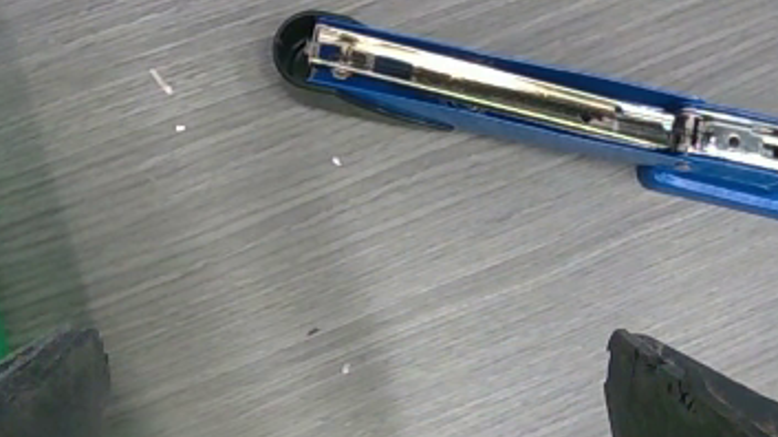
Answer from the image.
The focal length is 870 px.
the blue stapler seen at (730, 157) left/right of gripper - Right.
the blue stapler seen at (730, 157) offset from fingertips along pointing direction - 13 cm.
